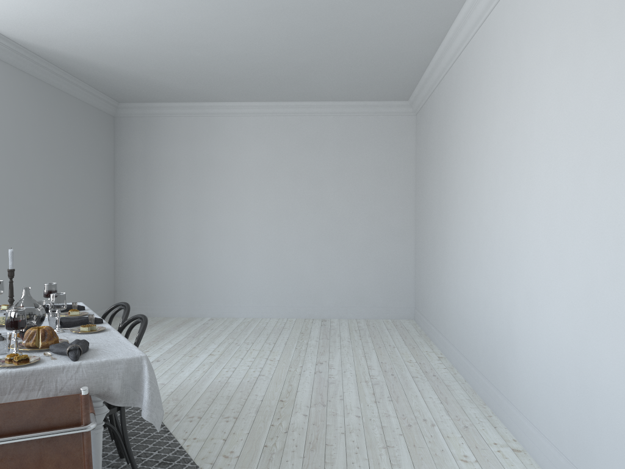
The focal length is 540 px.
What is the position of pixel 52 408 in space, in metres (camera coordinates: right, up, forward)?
(-0.94, -0.62, 1.95)

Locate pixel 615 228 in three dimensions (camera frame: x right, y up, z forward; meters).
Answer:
(1.36, 0.03, 2.42)

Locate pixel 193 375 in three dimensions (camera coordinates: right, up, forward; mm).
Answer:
(-1140, -1350, 5196)

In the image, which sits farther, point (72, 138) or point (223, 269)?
point (223, 269)

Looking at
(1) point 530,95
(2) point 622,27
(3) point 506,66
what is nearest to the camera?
(2) point 622,27

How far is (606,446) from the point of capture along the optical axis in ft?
8.17

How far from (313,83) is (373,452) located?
16.9ft

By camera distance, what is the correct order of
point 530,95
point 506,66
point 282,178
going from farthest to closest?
1. point 282,178
2. point 506,66
3. point 530,95

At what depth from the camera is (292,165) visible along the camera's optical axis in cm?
845

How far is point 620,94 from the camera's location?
2385mm

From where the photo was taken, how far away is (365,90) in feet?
25.0

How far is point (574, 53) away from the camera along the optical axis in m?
2.85

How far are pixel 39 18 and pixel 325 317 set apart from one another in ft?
18.0

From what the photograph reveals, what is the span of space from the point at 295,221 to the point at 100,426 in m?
5.90

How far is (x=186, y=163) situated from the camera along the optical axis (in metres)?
8.51

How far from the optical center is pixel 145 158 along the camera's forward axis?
8.54 metres

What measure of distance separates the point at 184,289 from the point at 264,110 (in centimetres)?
307

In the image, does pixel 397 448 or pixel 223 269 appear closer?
pixel 397 448

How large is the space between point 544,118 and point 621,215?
1.08 meters

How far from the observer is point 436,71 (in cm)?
632

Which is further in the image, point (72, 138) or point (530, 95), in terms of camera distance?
point (72, 138)

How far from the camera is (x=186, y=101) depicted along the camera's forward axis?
8272 millimetres

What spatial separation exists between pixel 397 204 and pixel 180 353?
405cm
